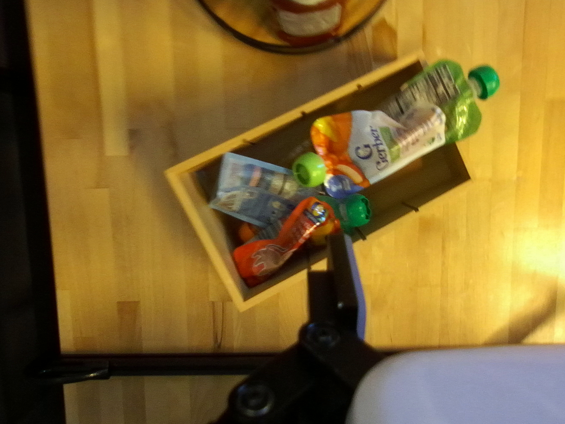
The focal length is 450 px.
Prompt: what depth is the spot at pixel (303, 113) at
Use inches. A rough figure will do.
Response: 17 in

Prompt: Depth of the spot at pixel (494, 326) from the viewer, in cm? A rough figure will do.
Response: 54 cm

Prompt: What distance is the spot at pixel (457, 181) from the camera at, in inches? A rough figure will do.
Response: 18 in

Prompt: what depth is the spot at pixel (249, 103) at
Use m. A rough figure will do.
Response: 0.51 m

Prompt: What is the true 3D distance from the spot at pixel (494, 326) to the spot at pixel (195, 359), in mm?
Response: 367 mm

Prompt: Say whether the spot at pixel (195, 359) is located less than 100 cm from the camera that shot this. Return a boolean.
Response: true

